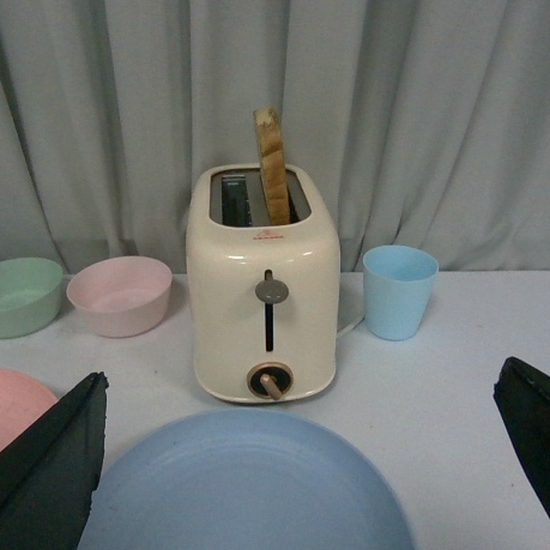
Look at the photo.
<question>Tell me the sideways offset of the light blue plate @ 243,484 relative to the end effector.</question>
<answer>0.8 centimetres left.</answer>
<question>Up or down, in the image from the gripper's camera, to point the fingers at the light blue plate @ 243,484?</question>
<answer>Down.</answer>
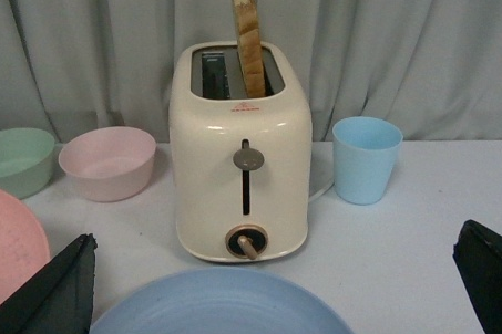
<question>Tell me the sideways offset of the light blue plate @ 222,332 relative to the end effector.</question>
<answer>0.8 centimetres left.</answer>
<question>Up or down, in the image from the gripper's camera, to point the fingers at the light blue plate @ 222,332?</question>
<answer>Down.</answer>
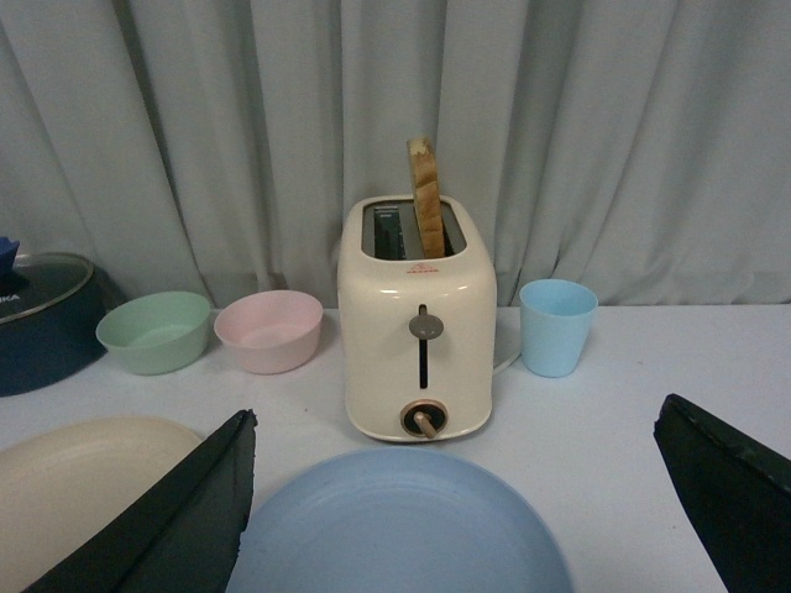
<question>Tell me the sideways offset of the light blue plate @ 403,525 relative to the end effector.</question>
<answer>0.3 centimetres left.</answer>
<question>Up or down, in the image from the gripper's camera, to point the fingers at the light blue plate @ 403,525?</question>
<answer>Down.</answer>
